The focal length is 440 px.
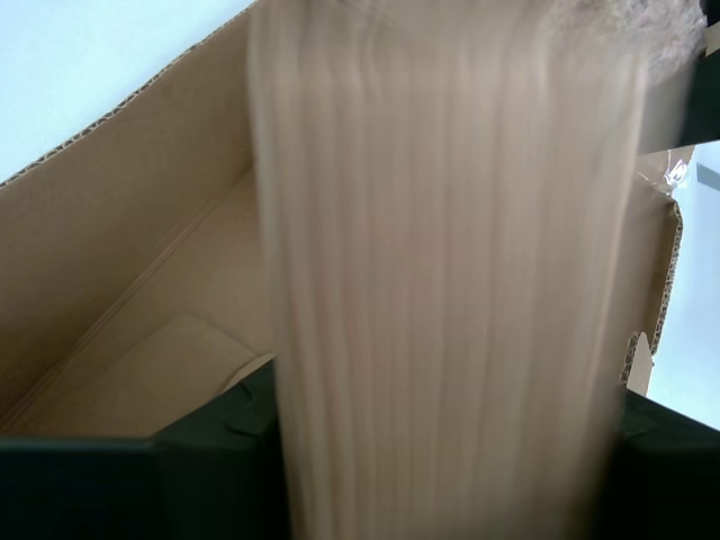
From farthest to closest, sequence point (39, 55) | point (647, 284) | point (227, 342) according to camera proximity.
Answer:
1. point (39, 55)
2. point (227, 342)
3. point (647, 284)

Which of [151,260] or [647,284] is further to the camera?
[151,260]

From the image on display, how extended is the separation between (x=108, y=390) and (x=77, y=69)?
0.20 m

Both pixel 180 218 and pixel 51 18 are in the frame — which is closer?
pixel 180 218

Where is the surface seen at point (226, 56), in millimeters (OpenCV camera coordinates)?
(-58, -90, 183)

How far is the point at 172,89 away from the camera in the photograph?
16.4 centimetres

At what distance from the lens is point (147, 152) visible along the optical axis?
0.17m

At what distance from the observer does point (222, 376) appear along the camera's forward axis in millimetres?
212

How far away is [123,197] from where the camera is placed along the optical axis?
174 millimetres

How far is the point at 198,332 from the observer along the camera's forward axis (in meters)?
0.22

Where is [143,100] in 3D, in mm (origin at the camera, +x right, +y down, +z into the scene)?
(-79, -61, 154)

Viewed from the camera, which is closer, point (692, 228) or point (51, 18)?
point (51, 18)

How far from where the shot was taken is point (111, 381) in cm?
20.1

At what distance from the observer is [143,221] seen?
0.20 meters

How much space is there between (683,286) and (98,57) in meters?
0.43

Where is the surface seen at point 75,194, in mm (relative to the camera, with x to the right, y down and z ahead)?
(-100, -27, 151)

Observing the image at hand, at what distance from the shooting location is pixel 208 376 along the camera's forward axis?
0.693 ft

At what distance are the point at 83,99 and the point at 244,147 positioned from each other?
10.9 cm

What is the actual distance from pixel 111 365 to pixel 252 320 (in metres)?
0.07

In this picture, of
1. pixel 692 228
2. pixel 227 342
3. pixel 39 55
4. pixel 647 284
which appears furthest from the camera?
pixel 692 228

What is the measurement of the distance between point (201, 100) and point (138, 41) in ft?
0.51

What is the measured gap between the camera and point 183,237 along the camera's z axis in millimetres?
236
